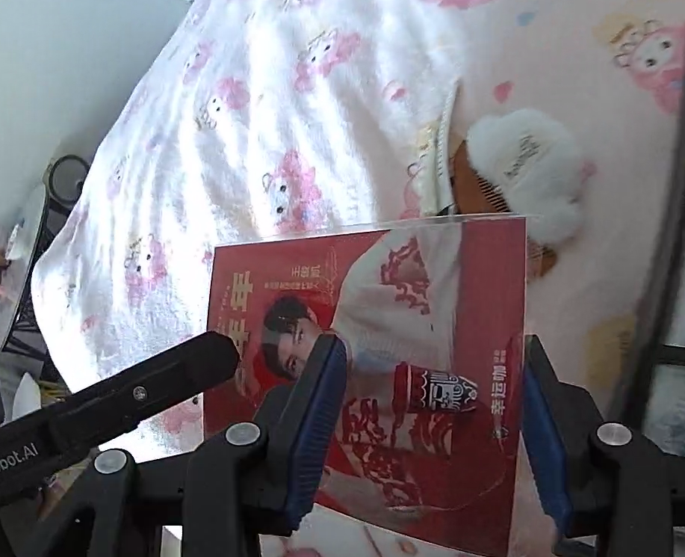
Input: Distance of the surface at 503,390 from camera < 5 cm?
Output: No.
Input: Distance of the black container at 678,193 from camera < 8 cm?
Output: No.
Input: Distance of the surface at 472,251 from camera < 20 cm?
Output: Yes.
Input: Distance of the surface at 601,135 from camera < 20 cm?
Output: No.
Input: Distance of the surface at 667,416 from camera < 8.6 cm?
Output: No.
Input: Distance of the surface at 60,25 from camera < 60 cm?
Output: No.
